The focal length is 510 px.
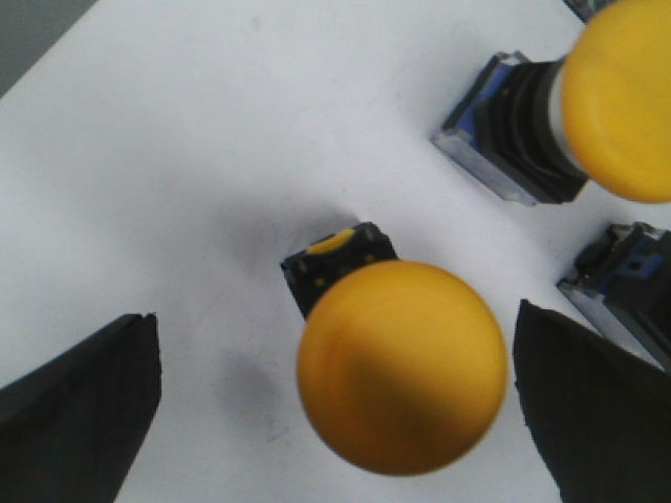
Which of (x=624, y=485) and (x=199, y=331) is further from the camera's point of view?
(x=199, y=331)

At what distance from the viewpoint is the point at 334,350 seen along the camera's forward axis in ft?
0.292

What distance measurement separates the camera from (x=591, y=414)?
0.080m

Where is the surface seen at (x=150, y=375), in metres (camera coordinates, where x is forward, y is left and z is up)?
(0.099, 0.036, -0.028)

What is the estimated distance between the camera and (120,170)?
0.506 ft

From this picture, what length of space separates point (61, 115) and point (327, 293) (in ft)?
0.351

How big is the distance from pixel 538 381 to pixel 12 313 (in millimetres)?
145

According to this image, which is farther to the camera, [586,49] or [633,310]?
[633,310]

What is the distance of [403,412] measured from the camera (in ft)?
0.297

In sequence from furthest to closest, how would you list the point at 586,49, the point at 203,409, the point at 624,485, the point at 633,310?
the point at 203,409
the point at 633,310
the point at 586,49
the point at 624,485

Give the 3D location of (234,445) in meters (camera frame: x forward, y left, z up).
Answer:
(0.164, 0.032, -0.069)

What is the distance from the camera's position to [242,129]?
0.518 feet

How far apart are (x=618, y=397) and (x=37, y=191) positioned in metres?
0.154

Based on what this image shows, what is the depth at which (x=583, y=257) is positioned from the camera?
0.566ft

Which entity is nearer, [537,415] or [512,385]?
[537,415]

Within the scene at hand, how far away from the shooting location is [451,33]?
0.539ft

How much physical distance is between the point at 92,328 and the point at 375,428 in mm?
104

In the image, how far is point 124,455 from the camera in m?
0.088

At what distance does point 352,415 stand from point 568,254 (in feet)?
0.382

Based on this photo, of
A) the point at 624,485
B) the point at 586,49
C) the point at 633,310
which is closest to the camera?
the point at 624,485

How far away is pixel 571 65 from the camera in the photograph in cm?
9.5

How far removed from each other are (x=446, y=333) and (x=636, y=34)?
0.209 feet

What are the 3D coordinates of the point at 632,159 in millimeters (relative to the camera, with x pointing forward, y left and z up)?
(94, -54, 12)
